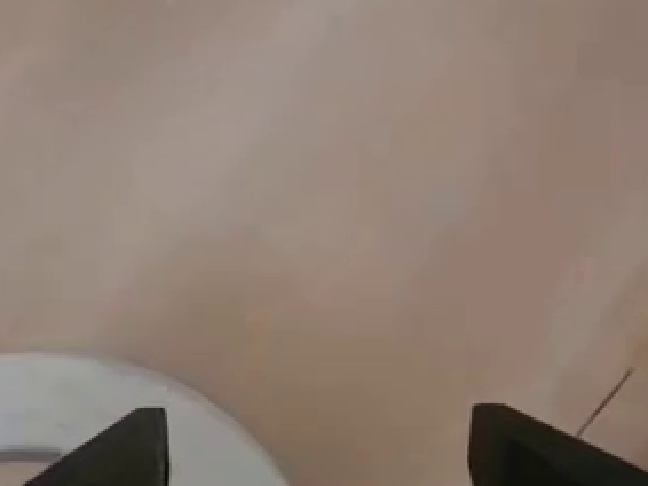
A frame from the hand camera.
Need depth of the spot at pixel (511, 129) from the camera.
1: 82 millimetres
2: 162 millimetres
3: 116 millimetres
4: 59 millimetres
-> 2
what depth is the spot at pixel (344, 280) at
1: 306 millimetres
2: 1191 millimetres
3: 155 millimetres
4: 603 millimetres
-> 3
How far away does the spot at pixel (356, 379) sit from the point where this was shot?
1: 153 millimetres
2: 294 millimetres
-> 1
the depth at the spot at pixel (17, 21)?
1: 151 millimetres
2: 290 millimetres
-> 1
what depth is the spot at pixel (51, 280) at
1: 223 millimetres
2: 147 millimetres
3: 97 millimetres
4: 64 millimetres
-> 2
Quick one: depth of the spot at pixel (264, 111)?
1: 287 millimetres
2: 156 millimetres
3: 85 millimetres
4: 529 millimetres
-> 2
